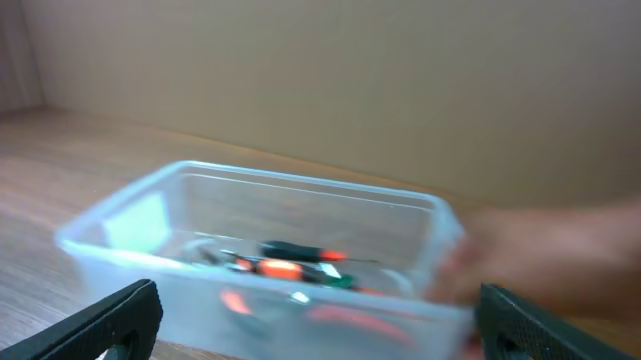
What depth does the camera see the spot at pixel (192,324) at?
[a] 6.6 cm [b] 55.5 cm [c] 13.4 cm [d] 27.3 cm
d
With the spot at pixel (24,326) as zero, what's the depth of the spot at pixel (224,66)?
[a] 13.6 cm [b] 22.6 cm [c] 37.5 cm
c
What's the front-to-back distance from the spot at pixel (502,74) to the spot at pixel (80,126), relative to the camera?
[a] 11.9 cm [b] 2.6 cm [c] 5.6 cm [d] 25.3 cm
d
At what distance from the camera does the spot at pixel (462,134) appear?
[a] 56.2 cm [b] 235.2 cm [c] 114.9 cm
a
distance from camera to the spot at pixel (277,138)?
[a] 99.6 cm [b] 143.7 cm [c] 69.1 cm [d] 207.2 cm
c
